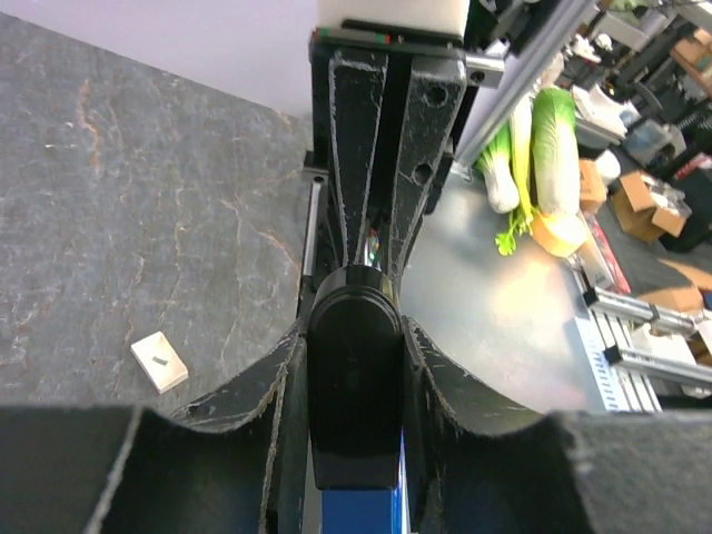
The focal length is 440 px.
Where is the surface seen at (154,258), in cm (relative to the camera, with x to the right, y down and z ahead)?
(-23.4, -1.1, 48.7)

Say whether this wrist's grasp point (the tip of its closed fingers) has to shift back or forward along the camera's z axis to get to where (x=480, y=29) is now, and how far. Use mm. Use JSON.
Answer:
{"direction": "forward", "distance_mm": 117}

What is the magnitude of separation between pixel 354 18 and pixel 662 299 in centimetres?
237.3

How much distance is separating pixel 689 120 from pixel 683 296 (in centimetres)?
218.2

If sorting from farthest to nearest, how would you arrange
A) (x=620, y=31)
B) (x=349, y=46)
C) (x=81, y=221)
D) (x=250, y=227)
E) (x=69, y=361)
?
(x=620, y=31)
(x=250, y=227)
(x=81, y=221)
(x=69, y=361)
(x=349, y=46)

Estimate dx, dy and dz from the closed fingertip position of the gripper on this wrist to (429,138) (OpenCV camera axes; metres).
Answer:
(0.030, -0.073, 0.029)

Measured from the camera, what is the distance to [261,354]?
0.472 meters

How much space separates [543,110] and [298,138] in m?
0.487

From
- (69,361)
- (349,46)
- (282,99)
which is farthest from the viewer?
(282,99)

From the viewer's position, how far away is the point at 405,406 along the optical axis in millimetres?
113

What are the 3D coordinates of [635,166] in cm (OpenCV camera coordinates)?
(218.7, -81.6, 345.8)

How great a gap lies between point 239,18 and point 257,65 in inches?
2.83

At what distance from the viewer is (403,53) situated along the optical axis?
0.166 m

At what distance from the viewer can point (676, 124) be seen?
351.6 cm

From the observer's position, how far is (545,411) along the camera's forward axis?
22.81 inches

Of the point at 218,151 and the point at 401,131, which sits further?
the point at 218,151

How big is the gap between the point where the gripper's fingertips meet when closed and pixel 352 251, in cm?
5.5

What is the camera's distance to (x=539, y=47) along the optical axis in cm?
65.6

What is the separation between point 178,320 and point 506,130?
0.686 m

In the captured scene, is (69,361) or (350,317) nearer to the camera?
(350,317)

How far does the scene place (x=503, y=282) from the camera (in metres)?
0.705

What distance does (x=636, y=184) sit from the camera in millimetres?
2808

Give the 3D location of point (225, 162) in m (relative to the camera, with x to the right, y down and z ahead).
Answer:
(-0.195, -0.150, 0.618)

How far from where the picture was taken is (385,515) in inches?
5.00

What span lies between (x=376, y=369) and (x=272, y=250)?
1.503 feet

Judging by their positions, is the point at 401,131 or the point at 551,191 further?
the point at 551,191

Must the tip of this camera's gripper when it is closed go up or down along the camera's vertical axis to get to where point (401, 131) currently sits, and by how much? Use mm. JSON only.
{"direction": "up", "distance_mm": 77}
